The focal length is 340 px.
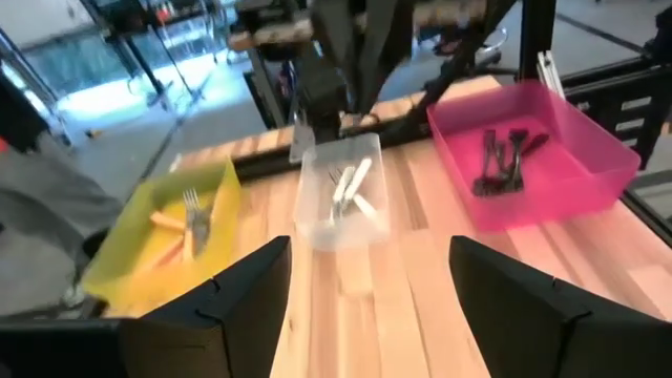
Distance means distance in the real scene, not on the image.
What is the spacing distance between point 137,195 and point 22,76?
5.113m

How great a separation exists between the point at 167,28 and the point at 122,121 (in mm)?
1187

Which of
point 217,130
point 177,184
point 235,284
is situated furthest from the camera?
point 217,130

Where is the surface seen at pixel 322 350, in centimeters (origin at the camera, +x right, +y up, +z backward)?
(-1.8, -17.2, -37.0)

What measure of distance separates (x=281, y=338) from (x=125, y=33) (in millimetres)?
4389

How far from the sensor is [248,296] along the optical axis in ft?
0.232

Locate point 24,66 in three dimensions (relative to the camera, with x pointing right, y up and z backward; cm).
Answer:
(-378.3, 150.9, -405.2)

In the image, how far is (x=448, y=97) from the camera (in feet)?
2.322

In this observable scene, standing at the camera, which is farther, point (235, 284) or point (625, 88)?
point (625, 88)

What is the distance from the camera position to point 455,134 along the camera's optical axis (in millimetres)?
604

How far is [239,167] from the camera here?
2.249ft

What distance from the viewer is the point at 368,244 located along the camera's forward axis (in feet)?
1.530

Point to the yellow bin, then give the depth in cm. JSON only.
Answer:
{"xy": [116, 261], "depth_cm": 51.9}

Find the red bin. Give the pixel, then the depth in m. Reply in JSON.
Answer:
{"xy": [588, 194], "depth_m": 0.388}

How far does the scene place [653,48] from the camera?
1.903 ft

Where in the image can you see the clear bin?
(341,227)

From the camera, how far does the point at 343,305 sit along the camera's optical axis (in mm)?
406

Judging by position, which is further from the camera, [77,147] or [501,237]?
[77,147]

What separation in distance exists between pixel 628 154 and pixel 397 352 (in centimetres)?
33.9

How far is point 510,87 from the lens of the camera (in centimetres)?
56.6
